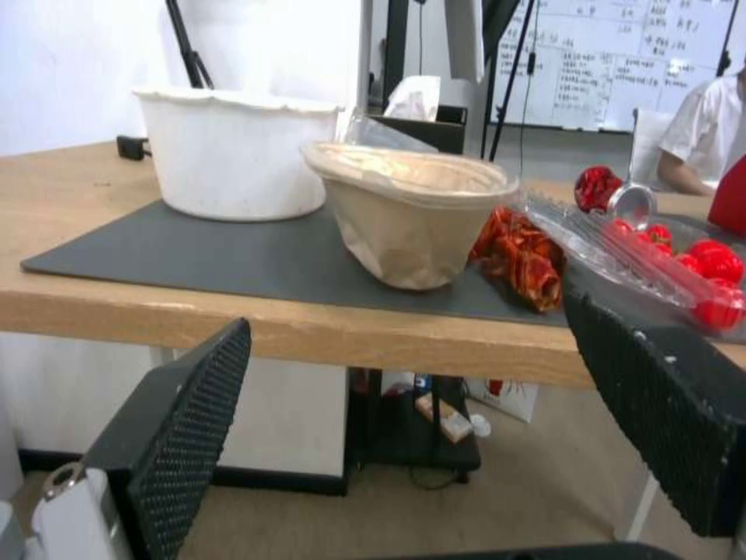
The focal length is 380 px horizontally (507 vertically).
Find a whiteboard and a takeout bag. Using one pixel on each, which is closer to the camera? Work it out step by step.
Whiteboard: pixel (612, 57), depth ≈ 241.9 cm
Takeout bag: pixel (410, 211), depth ≈ 23.0 cm
Compare the depths: 23.0 < 241.9
Closer: takeout bag
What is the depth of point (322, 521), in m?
1.060
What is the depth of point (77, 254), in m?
0.292
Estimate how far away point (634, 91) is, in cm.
247.1
